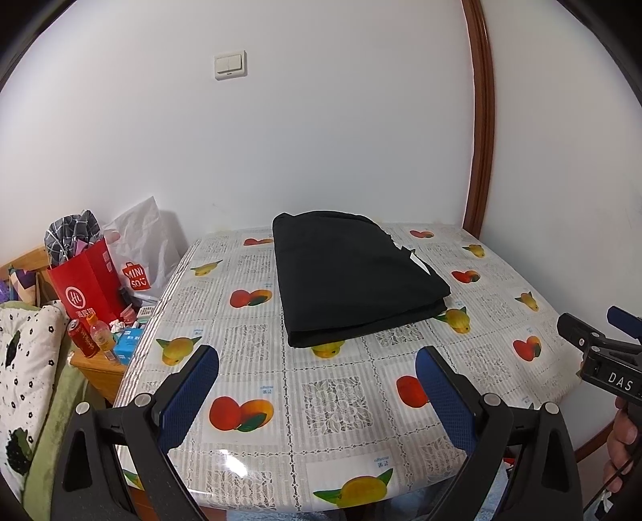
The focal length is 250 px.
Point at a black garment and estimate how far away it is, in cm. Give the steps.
Pixel: (357, 277)
Opposite edges: (278, 282), (423, 261)
Span in the image = √((423 − 278)² + (282 − 261)²) = 147 px
True span ≈ 27.1 cm
Depth = focal length × true span ÷ span in the image = 250 × 27.1 ÷ 147 = 46.1 cm
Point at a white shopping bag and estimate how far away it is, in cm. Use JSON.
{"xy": [139, 257], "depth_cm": 58.4}
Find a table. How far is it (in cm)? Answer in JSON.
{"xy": [341, 401], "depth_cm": 28.5}
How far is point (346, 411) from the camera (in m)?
0.271
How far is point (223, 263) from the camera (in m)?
0.573
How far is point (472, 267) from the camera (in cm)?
55.3
